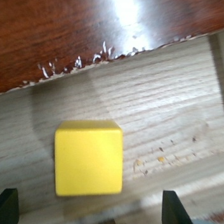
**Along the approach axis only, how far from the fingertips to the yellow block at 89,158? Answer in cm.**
Around 2.0 cm forward.

